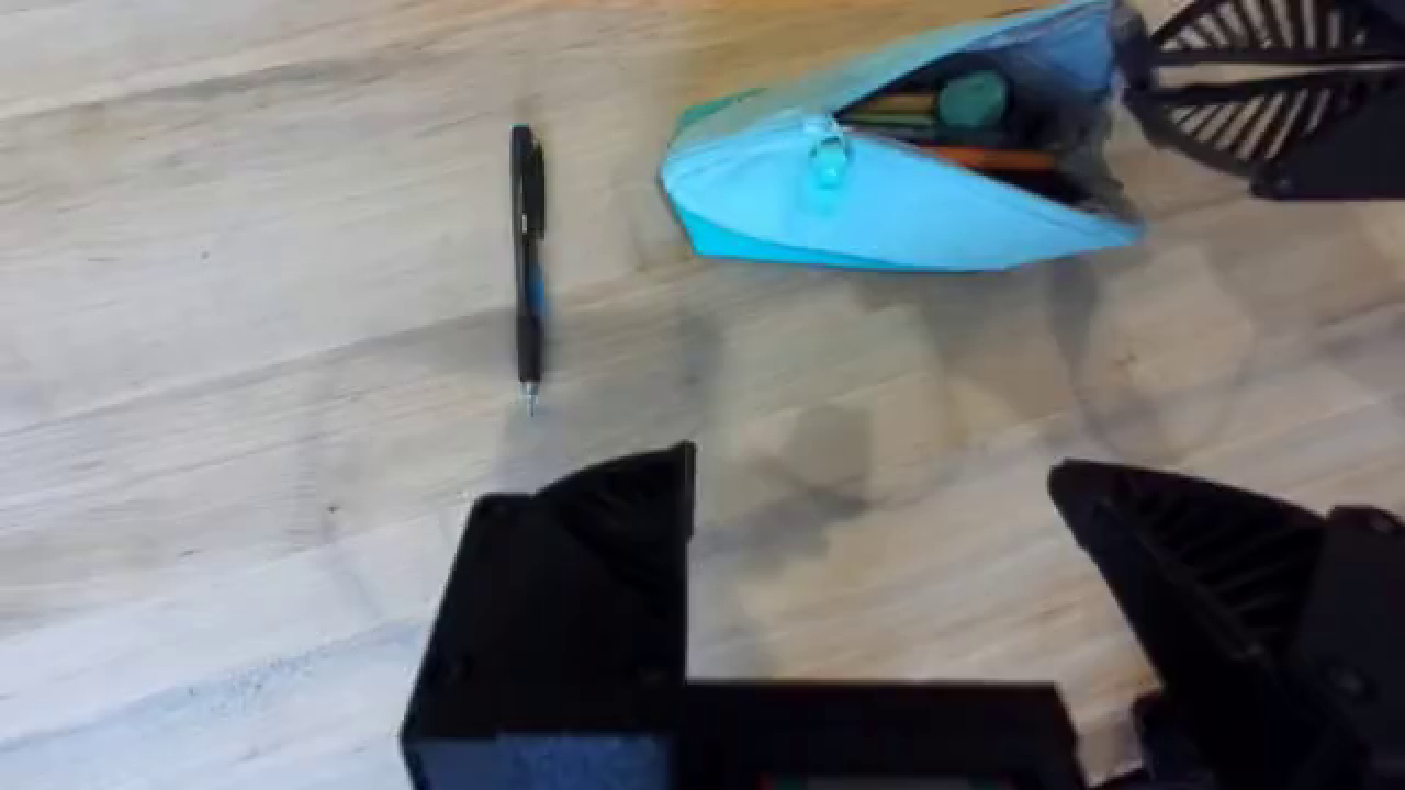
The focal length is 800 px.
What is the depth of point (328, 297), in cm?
39.1
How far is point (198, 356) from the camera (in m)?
0.381
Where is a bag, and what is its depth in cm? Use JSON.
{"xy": [923, 198], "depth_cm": 36.7}
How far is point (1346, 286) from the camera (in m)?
0.502
